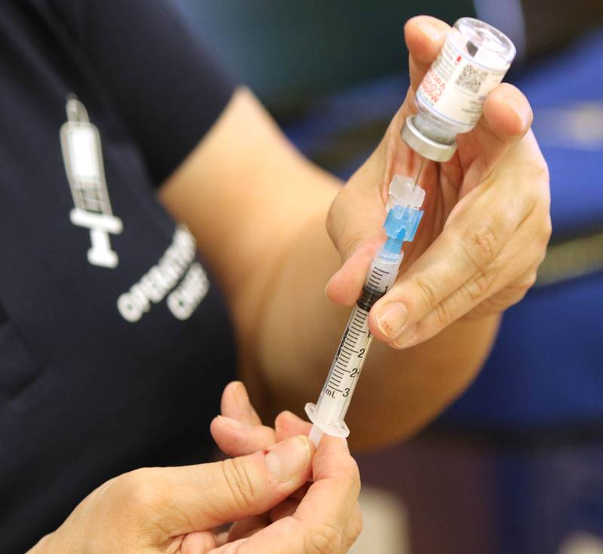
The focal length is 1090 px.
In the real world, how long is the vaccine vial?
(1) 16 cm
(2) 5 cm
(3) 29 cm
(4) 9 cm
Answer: 2
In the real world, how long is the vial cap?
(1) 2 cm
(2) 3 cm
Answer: 1
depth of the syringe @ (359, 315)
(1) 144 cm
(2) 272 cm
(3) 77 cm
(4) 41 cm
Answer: 4
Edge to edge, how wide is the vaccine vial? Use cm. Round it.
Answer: 2 cm
